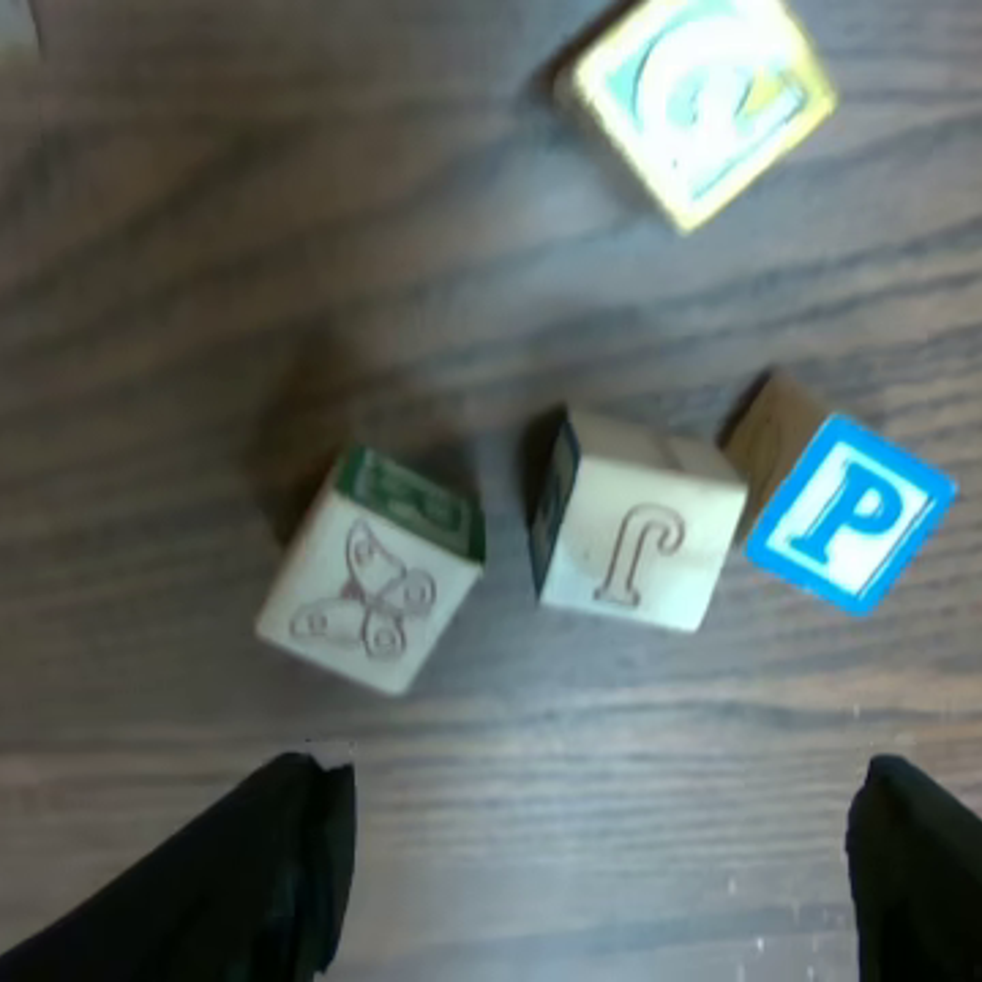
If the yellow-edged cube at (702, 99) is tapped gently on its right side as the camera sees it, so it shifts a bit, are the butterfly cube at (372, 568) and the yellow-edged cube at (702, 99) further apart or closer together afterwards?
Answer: Closer together.
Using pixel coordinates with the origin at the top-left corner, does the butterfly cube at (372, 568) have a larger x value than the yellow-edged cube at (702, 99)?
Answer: No.
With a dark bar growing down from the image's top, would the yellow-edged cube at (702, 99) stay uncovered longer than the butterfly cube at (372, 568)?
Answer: No.
